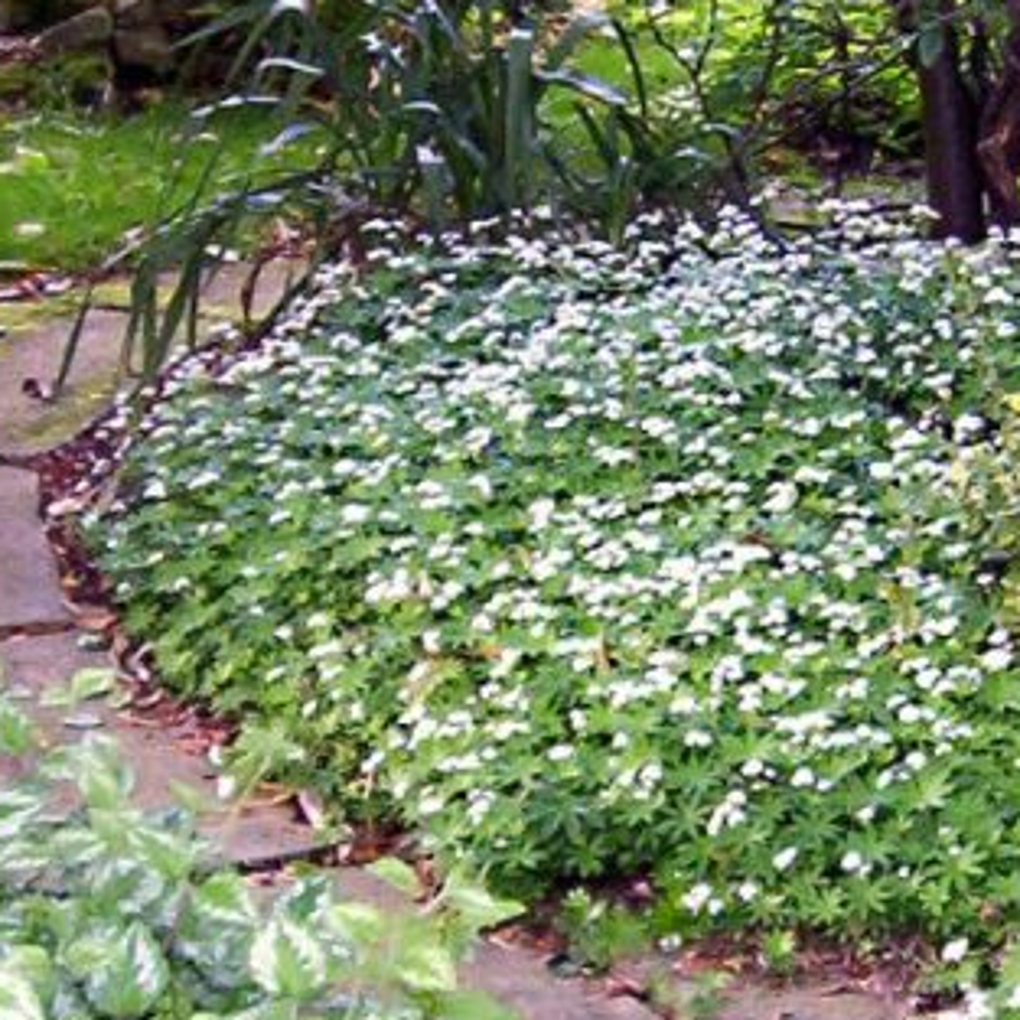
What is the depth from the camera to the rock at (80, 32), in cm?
977.3
